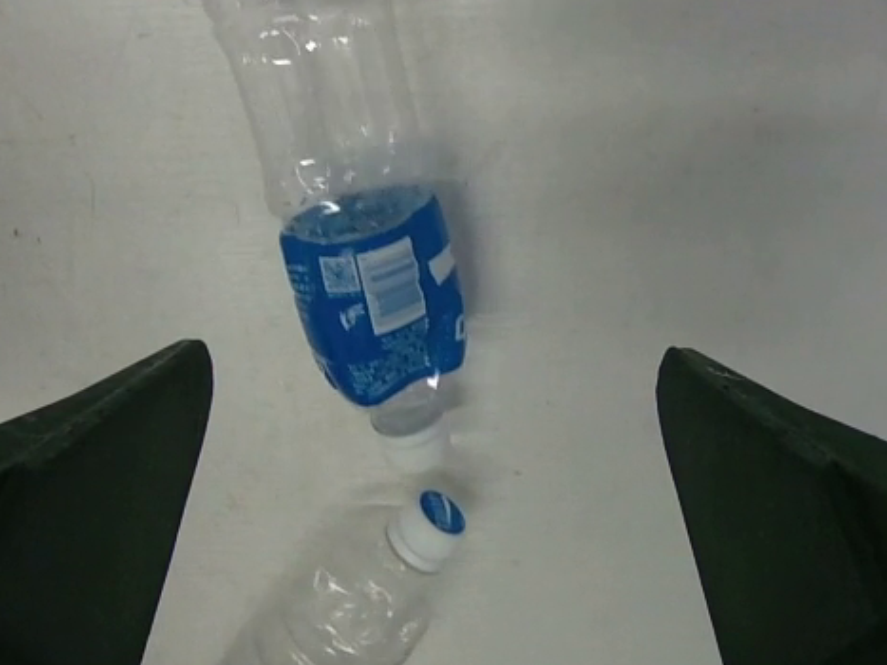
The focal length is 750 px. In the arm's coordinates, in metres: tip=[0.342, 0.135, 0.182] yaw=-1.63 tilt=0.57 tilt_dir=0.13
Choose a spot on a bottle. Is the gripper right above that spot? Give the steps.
Bottle: pixel (325, 643)
Spot straight below the gripper: (486, 183)
Error right in the image ≈ -0.084 m
Error up in the image ≈ -0.260 m
Image right, in the arm's axes = (cos(yaw), sin(yaw)) = (cos(-1.63), sin(-1.63)) = (-0.059, -0.998)
Image up, in the arm's axes = (-sin(yaw), cos(yaw)) = (0.998, -0.059)
Move = error right × image right + error up × image up = -0.084 × (-0.059, -0.998) + (-0.260) × (0.998, -0.059) = (-0.255, 0.099) m
Target = tip + move = (0.342, 0.135) + (-0.255, 0.099) = (0.087, 0.234) m
Distance to move = √((-0.255)² + 0.099²) = 0.274 m
Lined up (within 0.02 m)? 0.274 ≥ 0.02, so no
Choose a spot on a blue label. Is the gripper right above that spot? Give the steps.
Blue label: pixel (377, 291)
Spot straight below the gripper: (486, 183)
Error right in the image ≈ -0.035 m
Error up in the image ≈ -0.028 m
Image right, in the arm's axes = (cos(yaw), sin(yaw)) = (cos(-1.63), sin(-1.63)) = (-0.059, -0.998)
Image up, in the arm's axes = (-sin(yaw), cos(yaw)) = (0.998, -0.059)
Move = error right × image right + error up × image up = -0.035 × (-0.059, -0.998) + (-0.028) × (0.998, -0.059) = (-0.026, 0.037) m
Target = tip + move = (0.342, 0.135) + (-0.026, 0.037) = (0.316, 0.172) m
Distance to move = √((-0.026)² + 0.037²) = 0.045 m
Lined up (within 0.02 m)? 0.045 ≥ 0.02, so no
